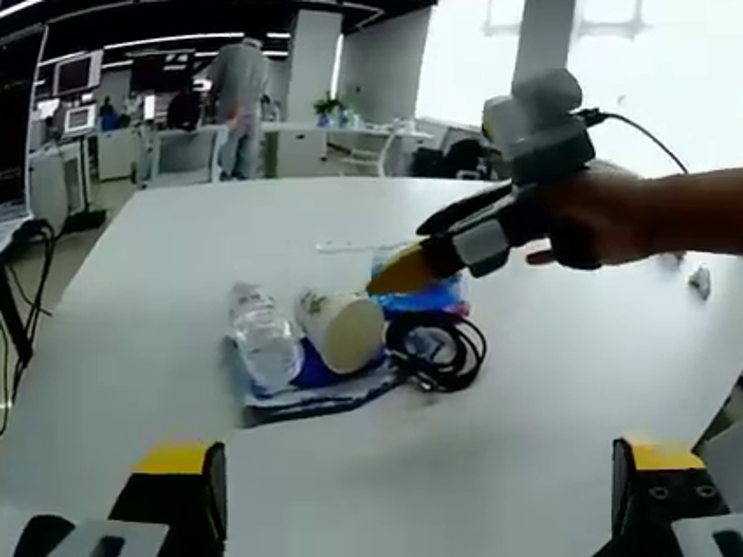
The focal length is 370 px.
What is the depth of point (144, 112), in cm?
233.0
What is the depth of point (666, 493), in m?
0.066
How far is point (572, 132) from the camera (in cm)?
21.1
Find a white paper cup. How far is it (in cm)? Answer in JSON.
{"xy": [342, 323], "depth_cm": 32.4}
